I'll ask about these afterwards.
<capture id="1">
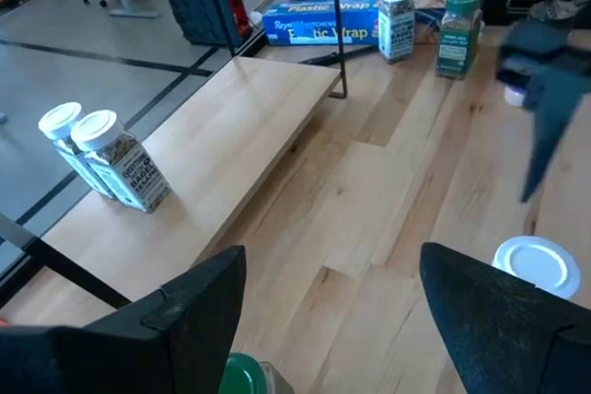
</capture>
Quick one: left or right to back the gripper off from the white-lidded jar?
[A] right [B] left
A
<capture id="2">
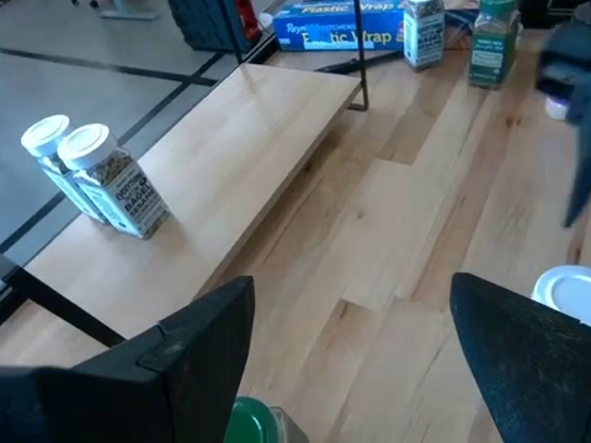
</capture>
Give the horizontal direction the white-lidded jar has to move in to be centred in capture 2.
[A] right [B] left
A
